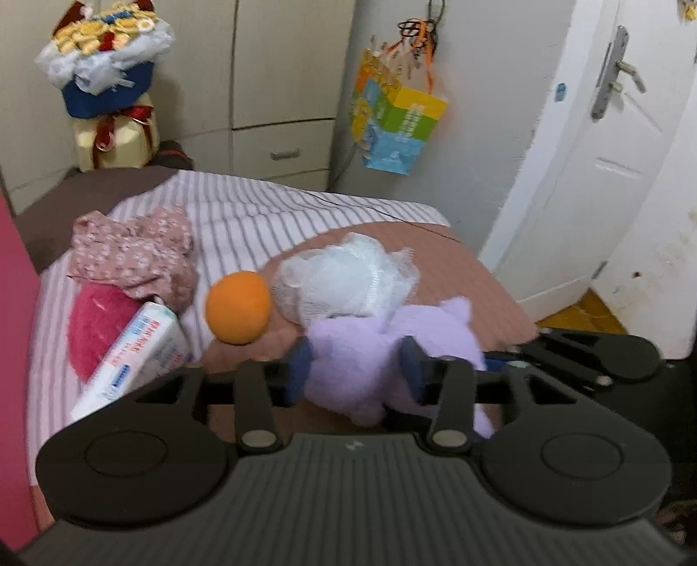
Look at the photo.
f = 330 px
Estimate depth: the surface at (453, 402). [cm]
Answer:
Roughly 7.4 cm.
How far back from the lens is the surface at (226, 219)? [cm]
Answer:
Approximately 27.7 cm.
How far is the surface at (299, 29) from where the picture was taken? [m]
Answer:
I'd estimate 0.698 m.
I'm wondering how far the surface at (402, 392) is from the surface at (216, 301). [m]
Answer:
I get 0.110 m.
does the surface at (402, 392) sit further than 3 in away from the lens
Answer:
yes
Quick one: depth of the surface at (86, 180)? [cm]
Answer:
29.8 cm.
